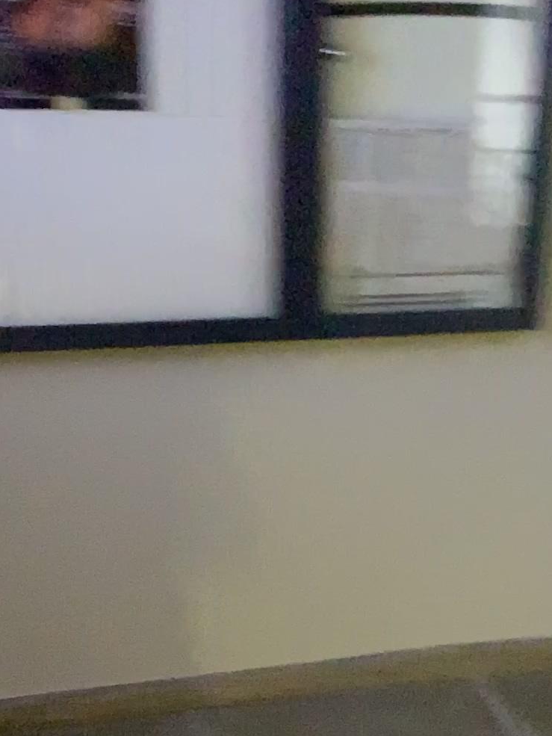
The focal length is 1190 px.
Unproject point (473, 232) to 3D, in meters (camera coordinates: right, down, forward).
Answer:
(0.42, -0.29, 2.52)

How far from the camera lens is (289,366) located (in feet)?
8.34

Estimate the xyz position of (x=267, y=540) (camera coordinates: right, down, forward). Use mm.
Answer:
(-20, 387, 2648)

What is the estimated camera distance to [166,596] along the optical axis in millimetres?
2631

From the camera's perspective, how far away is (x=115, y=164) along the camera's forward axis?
2345mm

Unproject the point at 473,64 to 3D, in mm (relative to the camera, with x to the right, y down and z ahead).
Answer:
(402, -613, 2427)

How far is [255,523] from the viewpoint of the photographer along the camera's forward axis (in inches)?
103

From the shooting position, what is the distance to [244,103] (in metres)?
2.34

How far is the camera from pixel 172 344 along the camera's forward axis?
8.08 ft

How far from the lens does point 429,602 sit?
9.14 ft

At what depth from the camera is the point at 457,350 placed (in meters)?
2.61

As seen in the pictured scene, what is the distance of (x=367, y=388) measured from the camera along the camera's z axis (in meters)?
2.60
